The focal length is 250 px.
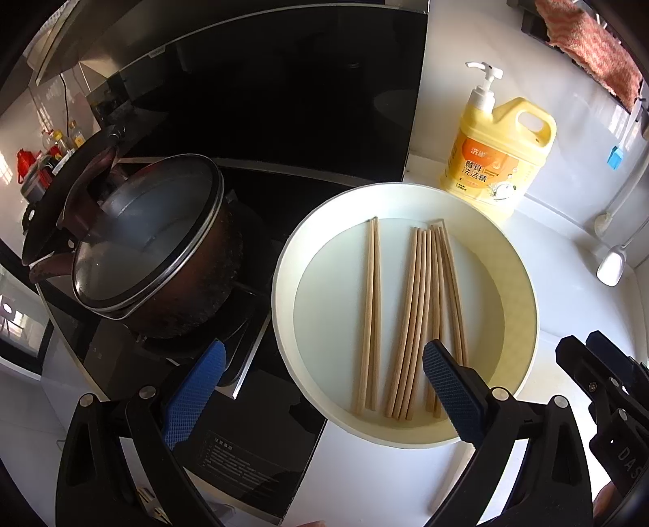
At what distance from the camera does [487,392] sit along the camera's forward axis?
0.214 ft

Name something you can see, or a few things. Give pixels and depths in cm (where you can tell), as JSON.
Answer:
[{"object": "round white basin", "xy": [523, 308], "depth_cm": 21.7}, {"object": "lidded dark pot", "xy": [150, 239]}]

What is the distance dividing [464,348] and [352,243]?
186 mm

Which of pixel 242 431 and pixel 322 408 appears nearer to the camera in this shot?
pixel 322 408

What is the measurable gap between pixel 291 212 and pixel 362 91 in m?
0.21

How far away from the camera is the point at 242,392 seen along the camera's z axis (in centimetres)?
25.0

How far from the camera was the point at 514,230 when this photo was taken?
0.35 m

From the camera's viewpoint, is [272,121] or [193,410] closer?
[193,410]

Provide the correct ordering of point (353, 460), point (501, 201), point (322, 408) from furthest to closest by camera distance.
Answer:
point (501, 201)
point (353, 460)
point (322, 408)

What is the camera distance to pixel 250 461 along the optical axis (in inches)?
8.23

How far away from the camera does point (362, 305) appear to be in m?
0.27

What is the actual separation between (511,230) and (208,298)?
46.8cm

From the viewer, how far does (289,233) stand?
355mm

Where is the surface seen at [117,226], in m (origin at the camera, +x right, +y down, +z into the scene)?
(-0.253, -0.055, 0.221)

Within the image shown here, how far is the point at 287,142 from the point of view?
376mm

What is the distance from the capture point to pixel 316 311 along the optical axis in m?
0.27

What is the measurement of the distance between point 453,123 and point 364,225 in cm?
23.9

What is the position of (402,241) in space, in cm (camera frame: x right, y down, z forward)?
(10.0, -3.8, 30.9)
